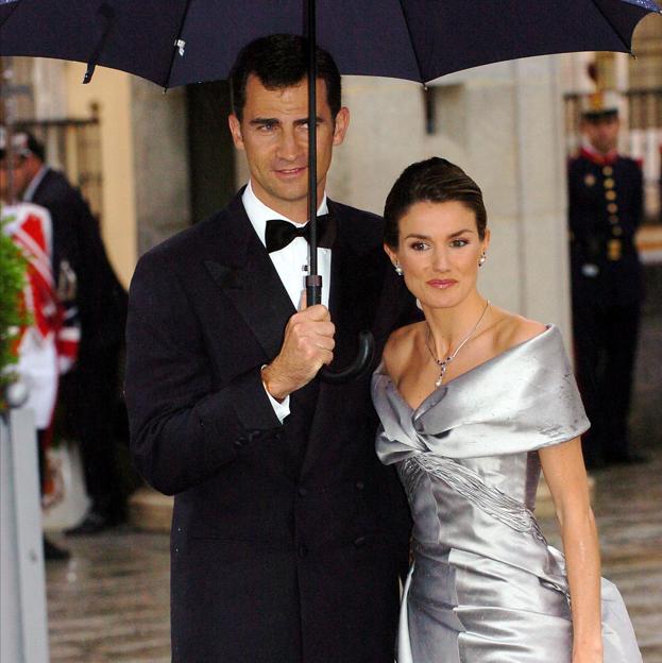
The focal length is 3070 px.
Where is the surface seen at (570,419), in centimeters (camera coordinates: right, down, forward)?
(50, 18, 637)

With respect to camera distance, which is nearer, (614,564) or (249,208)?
(249,208)

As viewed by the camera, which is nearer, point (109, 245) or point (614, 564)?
point (614, 564)

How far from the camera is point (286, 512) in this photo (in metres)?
6.52

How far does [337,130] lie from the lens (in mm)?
6827

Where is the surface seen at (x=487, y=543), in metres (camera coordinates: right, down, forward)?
(0.33, 0.44, 6.42)

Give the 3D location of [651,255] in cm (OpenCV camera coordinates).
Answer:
(280, -66, 2679)

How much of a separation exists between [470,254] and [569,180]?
41.3ft

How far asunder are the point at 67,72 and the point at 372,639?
78.9ft

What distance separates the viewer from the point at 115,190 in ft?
89.0

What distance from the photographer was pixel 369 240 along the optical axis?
22.8ft

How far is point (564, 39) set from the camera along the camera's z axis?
6823mm

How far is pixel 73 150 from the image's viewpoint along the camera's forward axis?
27.6m

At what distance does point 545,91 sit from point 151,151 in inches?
79.6

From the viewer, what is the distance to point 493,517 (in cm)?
644

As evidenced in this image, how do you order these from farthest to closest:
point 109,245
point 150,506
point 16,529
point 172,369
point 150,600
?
point 109,245
point 150,506
point 150,600
point 16,529
point 172,369

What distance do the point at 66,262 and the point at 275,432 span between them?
9.41m

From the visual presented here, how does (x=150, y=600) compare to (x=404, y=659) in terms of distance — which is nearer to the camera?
(x=404, y=659)

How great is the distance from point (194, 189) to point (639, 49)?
34805 mm

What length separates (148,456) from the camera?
6.29 m

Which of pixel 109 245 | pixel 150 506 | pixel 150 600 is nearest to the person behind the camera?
pixel 150 600

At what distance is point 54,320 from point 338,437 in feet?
30.1

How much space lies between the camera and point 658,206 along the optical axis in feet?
131
